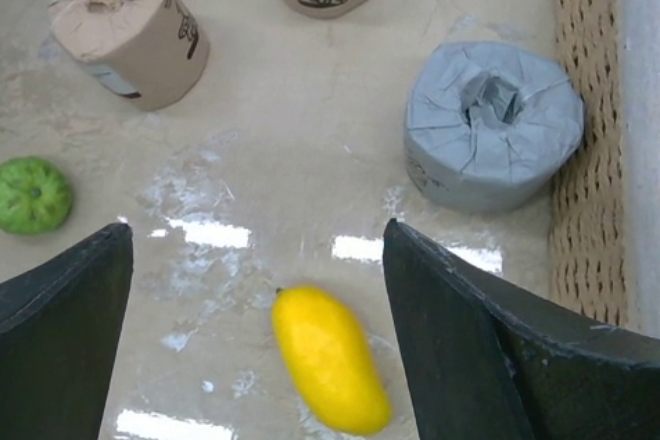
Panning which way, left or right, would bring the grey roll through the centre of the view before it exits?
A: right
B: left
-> A
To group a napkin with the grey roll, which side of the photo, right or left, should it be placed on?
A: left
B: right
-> B
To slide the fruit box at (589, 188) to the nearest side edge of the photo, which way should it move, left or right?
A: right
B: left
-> A
